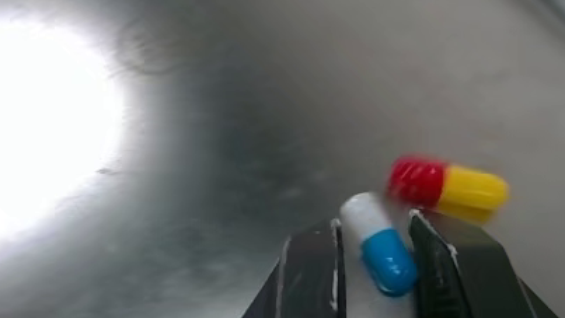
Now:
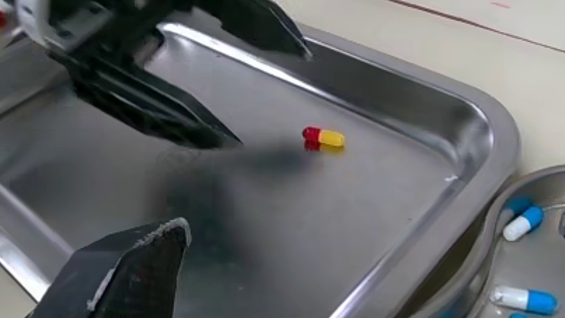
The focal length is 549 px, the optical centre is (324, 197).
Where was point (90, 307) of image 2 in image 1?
on the gripper
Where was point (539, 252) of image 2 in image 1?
out of view
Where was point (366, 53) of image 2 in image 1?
out of view
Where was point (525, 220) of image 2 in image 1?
out of view
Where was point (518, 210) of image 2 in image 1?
out of view
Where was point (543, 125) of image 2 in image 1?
out of view
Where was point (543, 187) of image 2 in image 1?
out of view
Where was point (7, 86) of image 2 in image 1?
out of view
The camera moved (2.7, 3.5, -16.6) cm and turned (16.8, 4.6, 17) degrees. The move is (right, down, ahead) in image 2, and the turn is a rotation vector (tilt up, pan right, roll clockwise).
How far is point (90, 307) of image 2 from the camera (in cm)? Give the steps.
Same point in image 1: it moves with the camera, so can't triangulate
Depth ≈ 6.6 cm
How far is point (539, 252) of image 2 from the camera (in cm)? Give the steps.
Same point in image 1: out of view, so can't triangulate
Depth ≈ 22.8 cm
